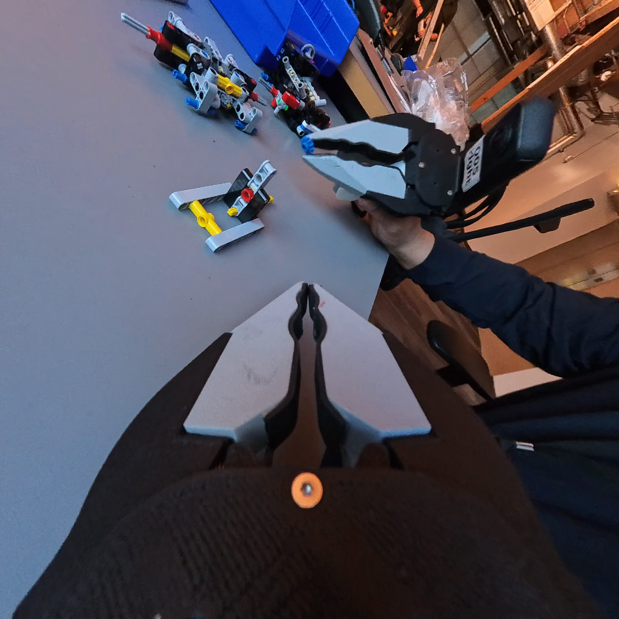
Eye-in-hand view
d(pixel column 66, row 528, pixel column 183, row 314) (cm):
8.6
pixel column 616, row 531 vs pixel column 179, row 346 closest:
pixel column 179, row 346
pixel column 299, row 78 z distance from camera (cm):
32.8
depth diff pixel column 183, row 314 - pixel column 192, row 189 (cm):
-2.8
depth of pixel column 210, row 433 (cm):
6.4
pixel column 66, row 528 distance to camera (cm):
8.2
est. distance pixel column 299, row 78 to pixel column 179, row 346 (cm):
37.2
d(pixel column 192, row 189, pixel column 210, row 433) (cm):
15.5
